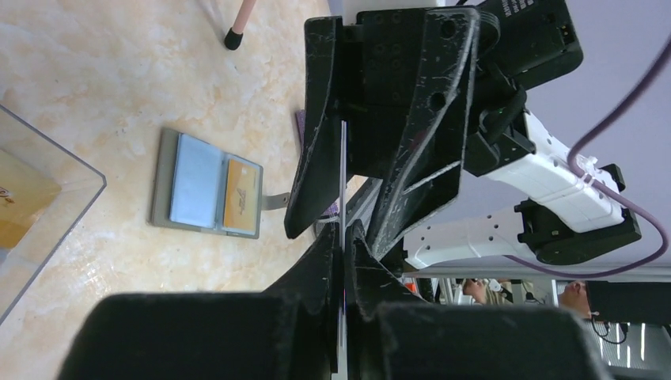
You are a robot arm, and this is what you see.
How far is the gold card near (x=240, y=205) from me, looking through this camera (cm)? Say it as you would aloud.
Forty-four centimetres

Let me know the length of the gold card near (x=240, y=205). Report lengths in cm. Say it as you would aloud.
Nine centimetres

